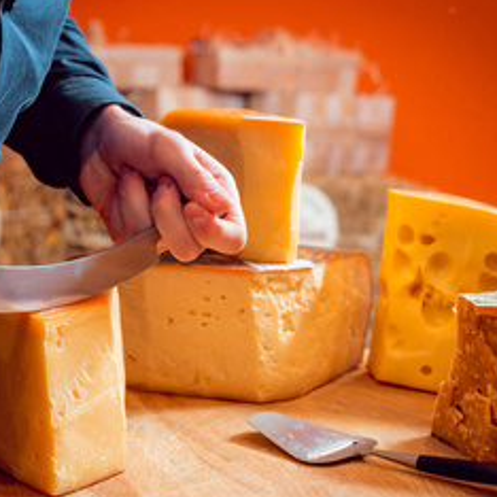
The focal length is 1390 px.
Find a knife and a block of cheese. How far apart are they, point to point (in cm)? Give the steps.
Knife: at (56, 277), depth ~ 90.2 cm
Block of cheese: at (247, 326), depth ~ 106.2 cm
Offset across the image ~ 14.1 cm
Depth offset = 106.2 - 90.2 = 16.0 cm
Straight-line distance = sqrt(offset across the image**2 + depth offset**2) = sqrt(14.1**2 + 16.0**2) = 21.3 cm
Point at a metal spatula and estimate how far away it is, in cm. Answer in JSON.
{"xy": [360, 447], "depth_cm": 95.3}
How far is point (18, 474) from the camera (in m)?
0.91
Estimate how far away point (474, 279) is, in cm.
110.1
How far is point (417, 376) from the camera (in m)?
1.12
